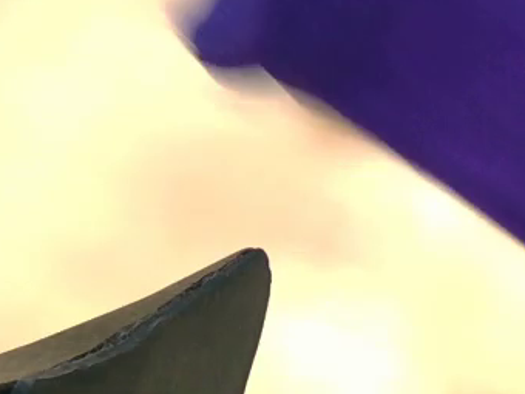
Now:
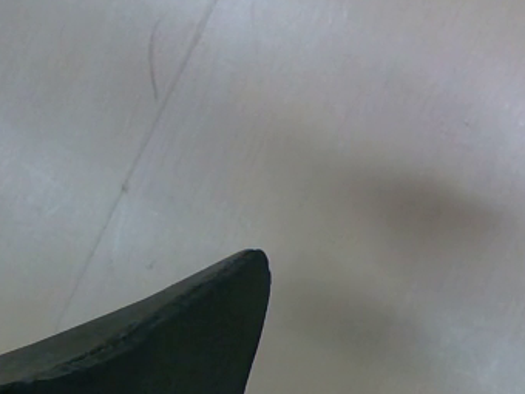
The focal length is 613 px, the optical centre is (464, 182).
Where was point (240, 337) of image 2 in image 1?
on the gripper
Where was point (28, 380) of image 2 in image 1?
on the gripper
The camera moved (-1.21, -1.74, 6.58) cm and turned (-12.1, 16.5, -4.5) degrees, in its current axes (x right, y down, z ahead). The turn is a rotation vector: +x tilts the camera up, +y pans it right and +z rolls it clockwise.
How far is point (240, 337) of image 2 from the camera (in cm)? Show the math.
Same point in image 1: it moves with the camera, so can't triangulate
Depth by eye ≈ 13.0 cm
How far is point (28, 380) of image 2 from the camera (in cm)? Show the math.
Same point in image 1: it moves with the camera, so can't triangulate
Depth by eye ≈ 7.2 cm
